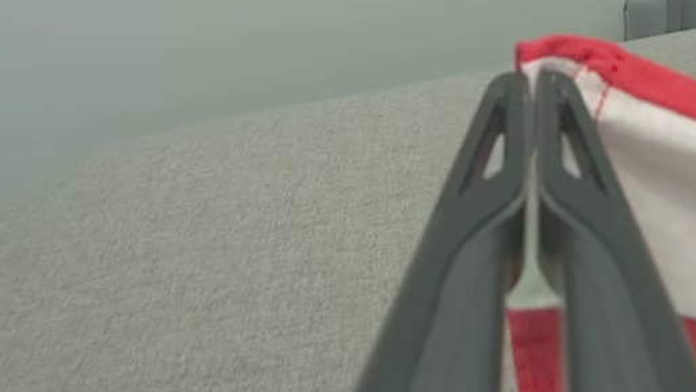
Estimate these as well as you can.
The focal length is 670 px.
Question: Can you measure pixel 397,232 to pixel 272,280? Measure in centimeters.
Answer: 5.0cm

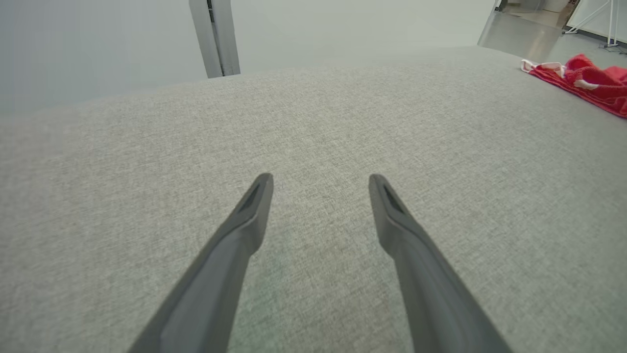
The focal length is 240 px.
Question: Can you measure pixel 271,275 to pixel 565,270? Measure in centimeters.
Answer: 14.9cm

